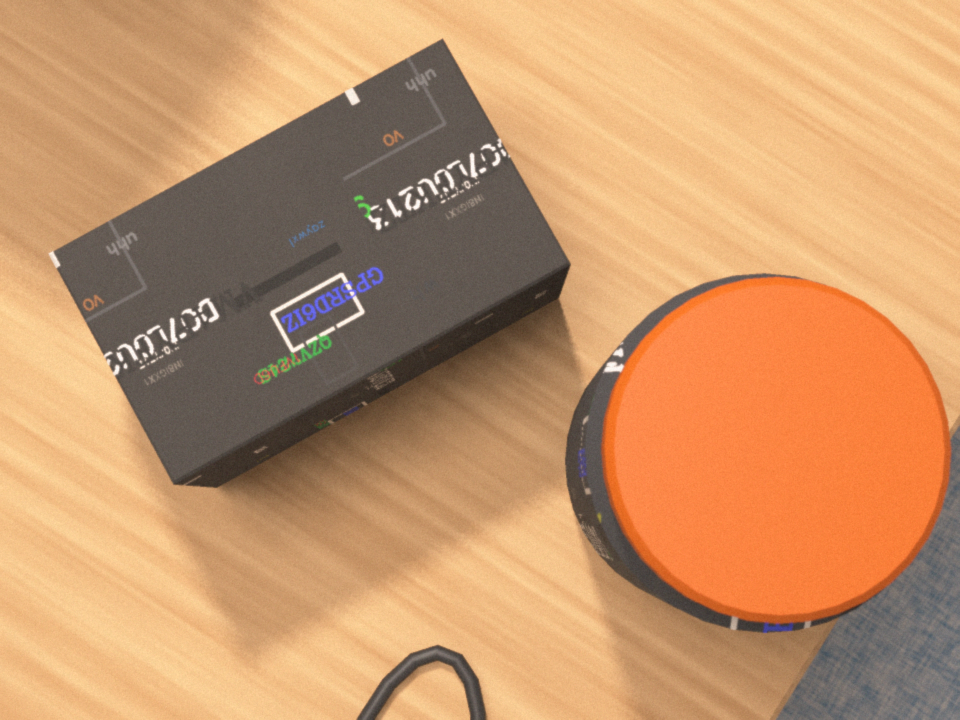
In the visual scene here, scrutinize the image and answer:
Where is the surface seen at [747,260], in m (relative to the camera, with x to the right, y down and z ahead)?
(0.079, -0.030, 0.510)

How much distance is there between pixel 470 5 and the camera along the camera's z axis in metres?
0.517

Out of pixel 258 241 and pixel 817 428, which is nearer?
pixel 817 428

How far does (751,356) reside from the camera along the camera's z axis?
1.250 feet

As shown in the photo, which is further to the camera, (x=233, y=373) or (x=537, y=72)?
(x=537, y=72)

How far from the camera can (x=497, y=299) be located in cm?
43.7

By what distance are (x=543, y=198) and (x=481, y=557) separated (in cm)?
10.8

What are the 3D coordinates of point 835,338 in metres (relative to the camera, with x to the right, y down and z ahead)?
(0.079, -0.005, 0.381)

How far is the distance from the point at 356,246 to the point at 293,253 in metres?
0.016

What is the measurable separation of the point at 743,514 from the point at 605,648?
134mm

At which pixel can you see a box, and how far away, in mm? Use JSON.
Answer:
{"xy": [314, 270], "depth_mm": 437}

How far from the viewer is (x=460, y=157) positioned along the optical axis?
440 mm

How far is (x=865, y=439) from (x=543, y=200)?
16.2 centimetres

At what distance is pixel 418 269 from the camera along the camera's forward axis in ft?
1.435

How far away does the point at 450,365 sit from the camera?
0.508 metres

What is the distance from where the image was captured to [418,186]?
0.439 m

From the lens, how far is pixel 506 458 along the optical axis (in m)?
0.505

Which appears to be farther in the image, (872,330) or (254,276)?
(254,276)
